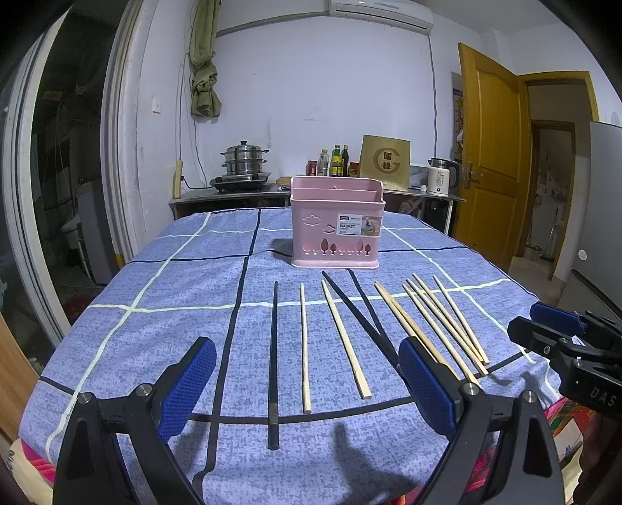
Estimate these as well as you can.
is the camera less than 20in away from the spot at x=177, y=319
Yes.

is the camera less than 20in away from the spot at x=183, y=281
Yes.

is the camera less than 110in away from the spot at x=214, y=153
Yes.

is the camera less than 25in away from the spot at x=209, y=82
No.

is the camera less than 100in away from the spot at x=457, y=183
Yes.

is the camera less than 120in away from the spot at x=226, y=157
Yes.

